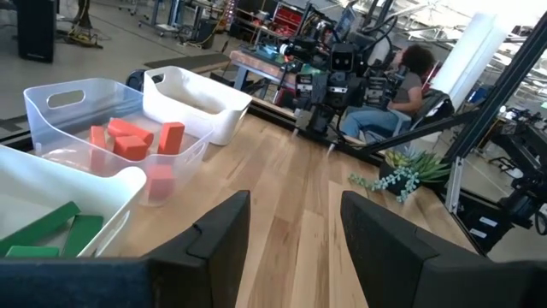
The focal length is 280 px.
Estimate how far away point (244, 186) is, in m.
0.456
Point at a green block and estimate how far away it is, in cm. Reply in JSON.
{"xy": [86, 227], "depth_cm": 26.1}
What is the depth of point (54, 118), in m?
0.362
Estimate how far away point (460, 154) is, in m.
0.713
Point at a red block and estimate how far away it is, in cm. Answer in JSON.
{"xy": [172, 133], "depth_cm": 40.5}
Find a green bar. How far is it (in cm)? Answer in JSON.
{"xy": [46, 251], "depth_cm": 21.3}
